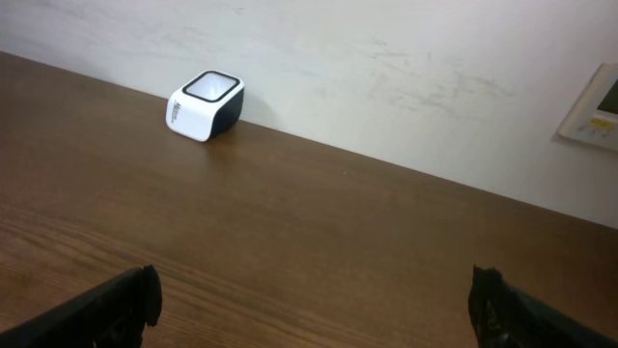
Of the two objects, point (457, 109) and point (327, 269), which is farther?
point (457, 109)

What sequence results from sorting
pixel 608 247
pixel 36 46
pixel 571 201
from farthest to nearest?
pixel 36 46
pixel 571 201
pixel 608 247

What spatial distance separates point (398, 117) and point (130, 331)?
1.847ft

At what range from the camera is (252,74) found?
59.9 centimetres

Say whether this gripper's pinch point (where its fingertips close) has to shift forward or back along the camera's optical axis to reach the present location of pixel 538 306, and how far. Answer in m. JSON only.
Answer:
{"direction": "back", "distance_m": 0.026}

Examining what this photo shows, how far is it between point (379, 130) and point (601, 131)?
0.361m

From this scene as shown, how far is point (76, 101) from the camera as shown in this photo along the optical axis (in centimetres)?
55.2

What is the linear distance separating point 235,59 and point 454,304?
1.734 ft

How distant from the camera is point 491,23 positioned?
48.6cm

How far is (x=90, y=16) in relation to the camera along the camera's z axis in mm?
609

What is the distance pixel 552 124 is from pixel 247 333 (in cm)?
59.0

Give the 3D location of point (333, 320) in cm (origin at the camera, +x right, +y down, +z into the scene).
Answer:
(2.5, 13.5, 28.5)

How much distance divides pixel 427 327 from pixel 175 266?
25.1 centimetres

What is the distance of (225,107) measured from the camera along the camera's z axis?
527 millimetres

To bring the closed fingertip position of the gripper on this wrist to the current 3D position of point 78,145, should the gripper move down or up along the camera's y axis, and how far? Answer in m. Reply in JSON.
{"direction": "up", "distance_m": 0.073}

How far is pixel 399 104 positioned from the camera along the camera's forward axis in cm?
57.1

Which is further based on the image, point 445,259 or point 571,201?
point 571,201

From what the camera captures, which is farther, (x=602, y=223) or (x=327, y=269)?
(x=602, y=223)

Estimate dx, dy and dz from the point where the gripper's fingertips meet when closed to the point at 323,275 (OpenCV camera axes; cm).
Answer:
(1.9, 7.3, 23.6)

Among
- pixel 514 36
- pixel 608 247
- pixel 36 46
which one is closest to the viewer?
pixel 514 36

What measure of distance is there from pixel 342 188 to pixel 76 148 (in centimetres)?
38.5

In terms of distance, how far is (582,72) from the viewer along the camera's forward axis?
49.1 centimetres

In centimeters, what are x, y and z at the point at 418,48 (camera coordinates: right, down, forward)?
(18.8, -20.8, 52.3)

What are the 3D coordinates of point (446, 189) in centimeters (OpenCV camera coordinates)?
(25.9, 3.2, 57.7)

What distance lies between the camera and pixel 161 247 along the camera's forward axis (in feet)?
1.029

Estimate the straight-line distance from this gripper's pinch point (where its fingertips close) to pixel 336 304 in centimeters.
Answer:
22.8

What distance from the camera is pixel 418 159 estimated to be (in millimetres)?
611
